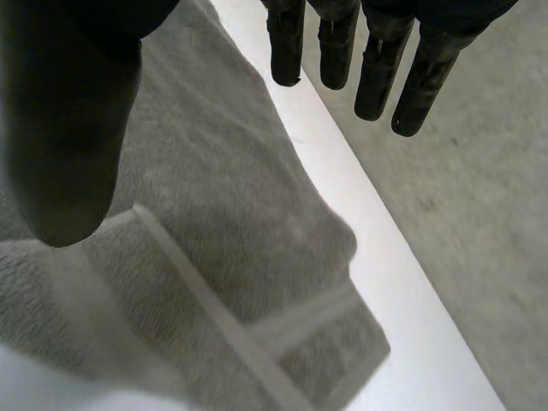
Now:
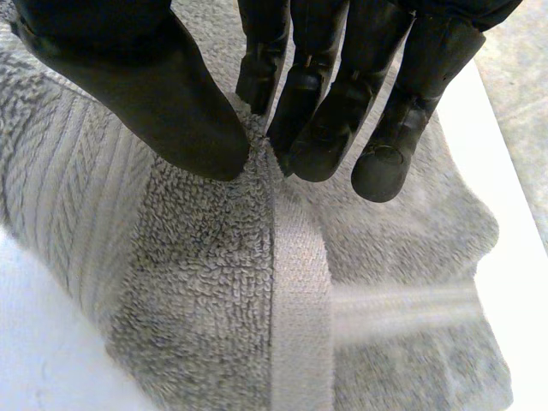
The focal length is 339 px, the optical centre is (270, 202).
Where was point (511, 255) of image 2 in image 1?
[373, 244]
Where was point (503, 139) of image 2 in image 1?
[352, 152]
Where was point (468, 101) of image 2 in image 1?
[320, 131]
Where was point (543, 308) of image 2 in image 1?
[402, 274]
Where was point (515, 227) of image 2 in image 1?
[373, 220]
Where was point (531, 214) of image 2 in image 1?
[383, 204]
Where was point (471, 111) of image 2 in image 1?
[323, 139]
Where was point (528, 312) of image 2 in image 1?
[392, 282]
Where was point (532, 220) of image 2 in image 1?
[384, 209]
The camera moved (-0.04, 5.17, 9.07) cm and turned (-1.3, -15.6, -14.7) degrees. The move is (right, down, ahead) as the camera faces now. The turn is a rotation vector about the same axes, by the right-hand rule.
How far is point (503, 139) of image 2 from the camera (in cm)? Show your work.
Same point in image 1: (352, 152)
Lens distortion: small
Corrected for the turn = (352, 152) rotated by (1.3, 15.6, 14.7) degrees = (472, 176)
Shift in y = 176 − 139 = 37 px
Pixels from centre = 176 − 202 = -26 px
Depth = (focal length × move down − pixels from centre × move ahead) ÷ shift = (339 × 5.17 − (-26) × 9.07) ÷ 37 = (1752.63 − (-235.82)) ÷ 37 = 1988.45 ÷ 37 = 53.7 cm
